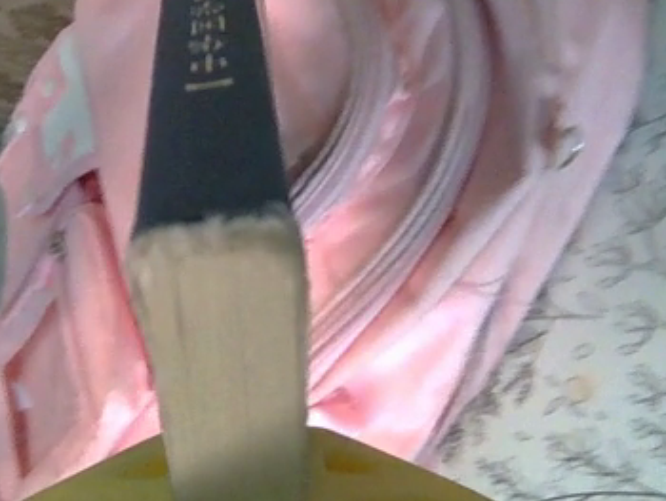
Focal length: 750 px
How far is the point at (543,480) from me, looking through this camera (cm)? 28.1 cm.
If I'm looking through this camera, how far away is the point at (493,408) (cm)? 30.0 cm.
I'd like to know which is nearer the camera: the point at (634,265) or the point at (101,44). The point at (634,265).
